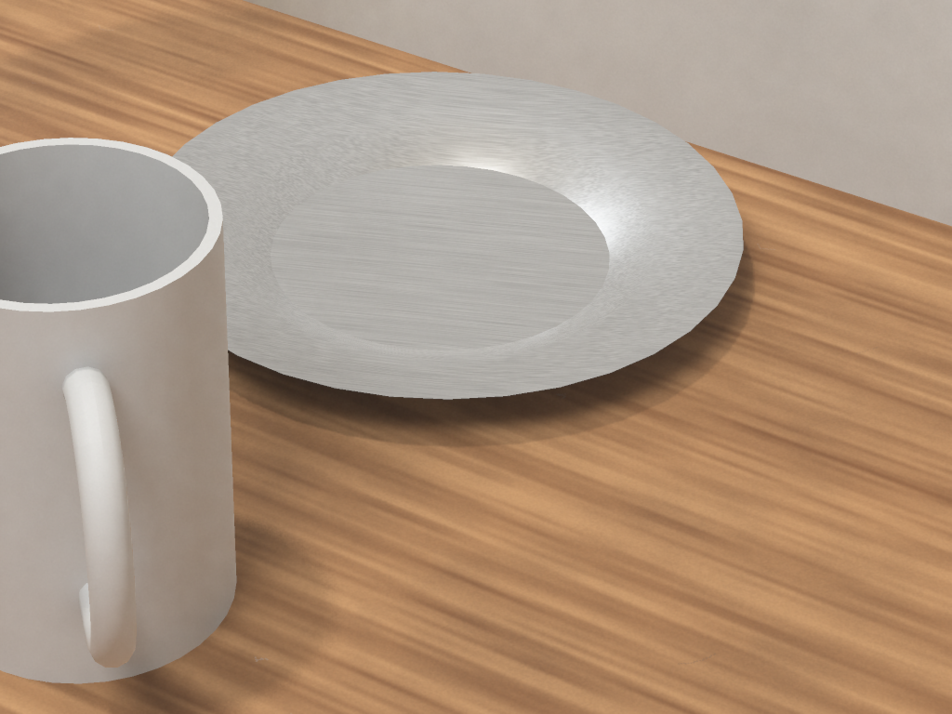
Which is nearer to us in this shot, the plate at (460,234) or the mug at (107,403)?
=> the mug
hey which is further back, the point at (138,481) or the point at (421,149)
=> the point at (421,149)
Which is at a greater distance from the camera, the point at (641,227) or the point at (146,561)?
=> the point at (641,227)
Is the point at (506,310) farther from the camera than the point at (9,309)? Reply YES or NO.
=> YES
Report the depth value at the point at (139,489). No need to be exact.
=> 0.64 meters
